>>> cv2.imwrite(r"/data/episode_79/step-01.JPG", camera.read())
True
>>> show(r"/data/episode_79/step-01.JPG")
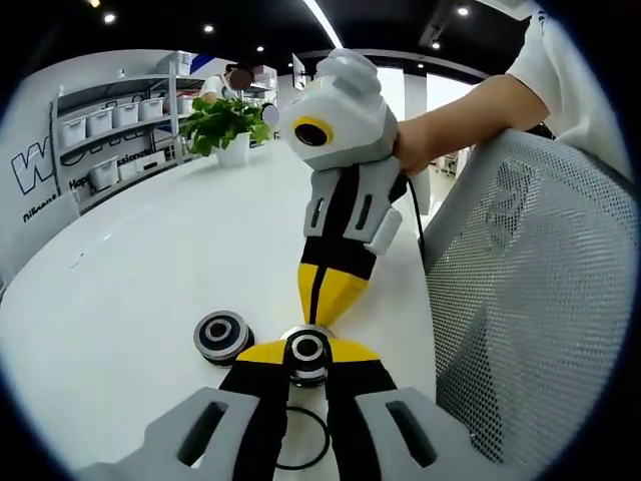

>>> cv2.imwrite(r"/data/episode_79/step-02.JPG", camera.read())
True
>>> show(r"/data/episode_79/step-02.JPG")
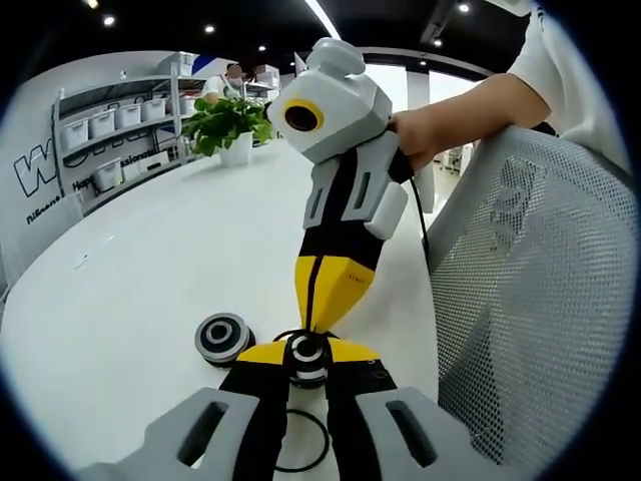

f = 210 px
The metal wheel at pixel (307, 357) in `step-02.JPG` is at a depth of 11.6 centimeters.
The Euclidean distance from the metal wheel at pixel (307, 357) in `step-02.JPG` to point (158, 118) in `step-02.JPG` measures 251.0 centimeters.
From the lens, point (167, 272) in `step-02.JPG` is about 21.5 centimeters away.
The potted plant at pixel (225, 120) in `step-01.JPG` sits 61.8 centimeters from the camera.
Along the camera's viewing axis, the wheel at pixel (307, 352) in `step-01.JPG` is 12.5 centimeters out.
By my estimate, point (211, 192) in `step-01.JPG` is 46.2 centimeters from the camera.
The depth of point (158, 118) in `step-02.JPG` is 144.3 centimeters.
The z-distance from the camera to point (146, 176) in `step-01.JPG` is 177.8 centimeters.
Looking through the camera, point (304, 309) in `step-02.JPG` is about 12.7 centimeters away.
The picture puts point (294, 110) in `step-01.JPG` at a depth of 11.2 centimeters.
